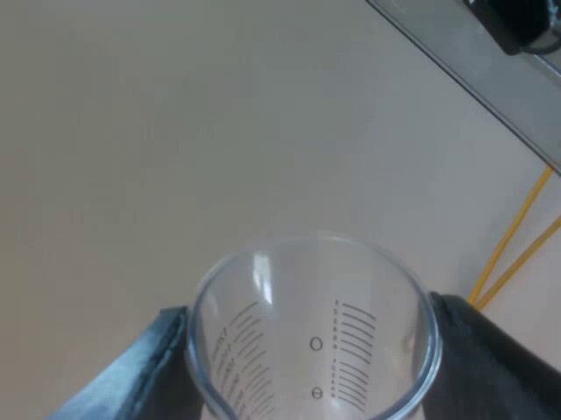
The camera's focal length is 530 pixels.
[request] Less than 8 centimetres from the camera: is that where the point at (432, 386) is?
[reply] nope
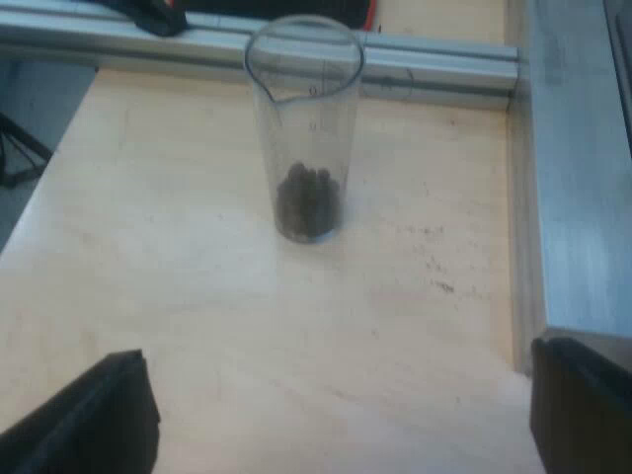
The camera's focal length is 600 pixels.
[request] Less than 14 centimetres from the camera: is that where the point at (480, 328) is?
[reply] nope
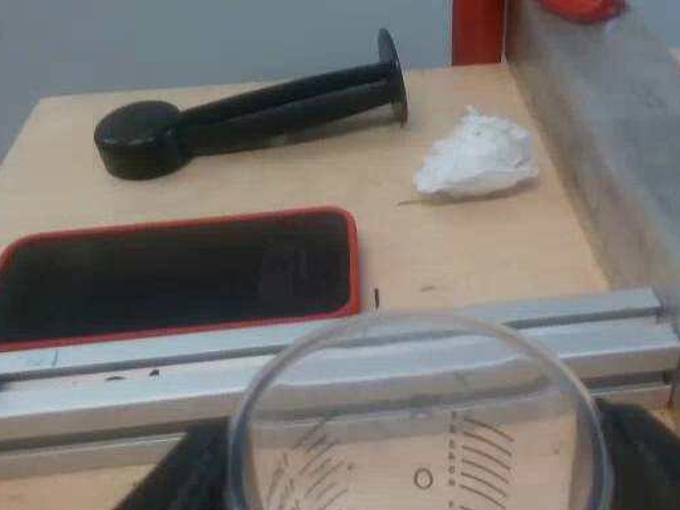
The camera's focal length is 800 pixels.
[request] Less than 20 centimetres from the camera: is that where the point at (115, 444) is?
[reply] nope
